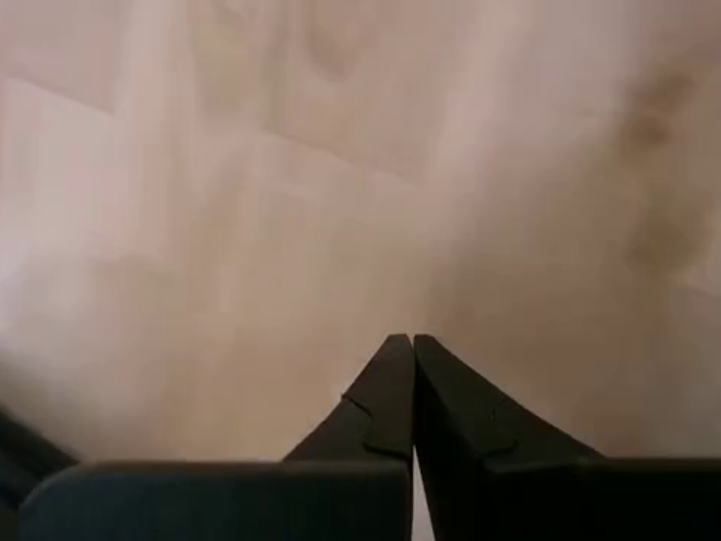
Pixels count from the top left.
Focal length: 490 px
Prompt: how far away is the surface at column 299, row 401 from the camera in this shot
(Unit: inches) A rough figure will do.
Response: Approximately 5 in.

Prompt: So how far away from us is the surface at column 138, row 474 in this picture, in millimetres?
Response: Approximately 35 mm.

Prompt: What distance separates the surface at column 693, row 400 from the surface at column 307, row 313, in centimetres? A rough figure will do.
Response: Approximately 9 cm.

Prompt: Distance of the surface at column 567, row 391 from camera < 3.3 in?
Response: No.

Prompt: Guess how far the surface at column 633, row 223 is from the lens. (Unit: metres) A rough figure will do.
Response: Approximately 0.10 m.

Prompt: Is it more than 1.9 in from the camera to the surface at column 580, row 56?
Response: Yes.

